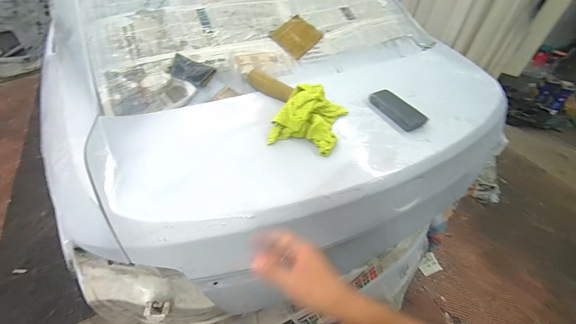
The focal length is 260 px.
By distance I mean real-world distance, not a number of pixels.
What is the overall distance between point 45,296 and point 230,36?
151.8cm

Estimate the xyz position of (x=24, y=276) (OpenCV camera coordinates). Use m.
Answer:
(-1.316, 0.574, 1.322)

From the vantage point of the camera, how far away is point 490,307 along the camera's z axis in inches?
51.27

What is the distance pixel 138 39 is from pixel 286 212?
595mm

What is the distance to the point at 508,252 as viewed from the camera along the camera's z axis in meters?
1.495

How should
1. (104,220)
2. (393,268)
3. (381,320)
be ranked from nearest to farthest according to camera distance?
(381,320)
(104,220)
(393,268)

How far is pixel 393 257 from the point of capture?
91.9cm

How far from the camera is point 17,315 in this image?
122.5 centimetres

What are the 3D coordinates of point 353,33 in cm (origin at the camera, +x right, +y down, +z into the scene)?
(21.4, -42.0, 86.3)

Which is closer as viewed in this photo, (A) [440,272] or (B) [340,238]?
(B) [340,238]

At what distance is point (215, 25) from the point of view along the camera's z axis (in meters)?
0.743

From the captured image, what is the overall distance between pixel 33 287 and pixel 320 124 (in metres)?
1.653

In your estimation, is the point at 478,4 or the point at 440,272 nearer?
the point at 440,272

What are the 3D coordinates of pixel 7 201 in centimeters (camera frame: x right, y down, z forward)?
(-180.0, 25.2, 169.8)

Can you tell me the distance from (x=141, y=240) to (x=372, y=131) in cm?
52.5

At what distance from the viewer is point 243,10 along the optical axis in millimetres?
785

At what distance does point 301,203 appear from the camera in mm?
502

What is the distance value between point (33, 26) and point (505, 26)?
11.949 feet

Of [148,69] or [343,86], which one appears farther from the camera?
[343,86]

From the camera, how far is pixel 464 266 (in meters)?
1.471

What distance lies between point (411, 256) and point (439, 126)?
581 mm

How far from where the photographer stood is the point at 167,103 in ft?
2.115

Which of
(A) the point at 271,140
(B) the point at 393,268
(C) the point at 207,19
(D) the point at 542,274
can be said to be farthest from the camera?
(D) the point at 542,274
